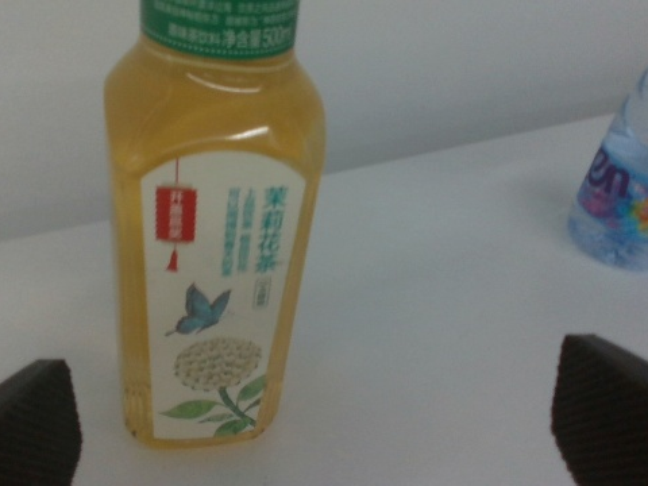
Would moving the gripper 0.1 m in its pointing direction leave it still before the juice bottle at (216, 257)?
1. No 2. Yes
1
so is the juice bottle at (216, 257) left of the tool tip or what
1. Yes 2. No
1
